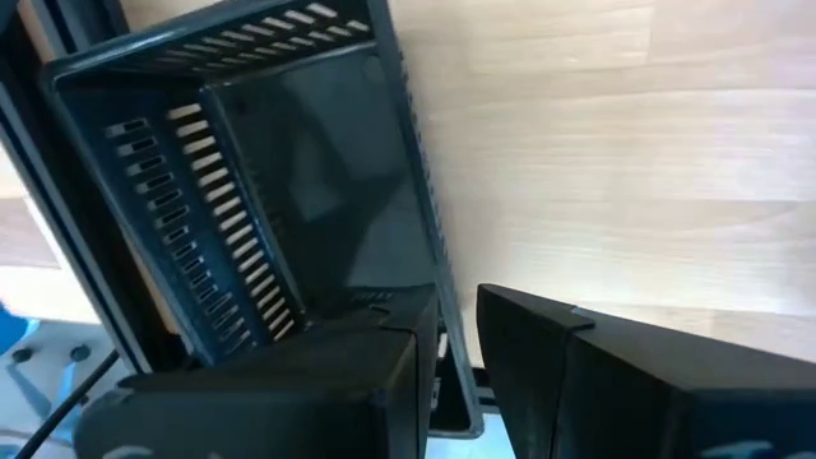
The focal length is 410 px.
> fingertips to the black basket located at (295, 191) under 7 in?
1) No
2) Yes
2
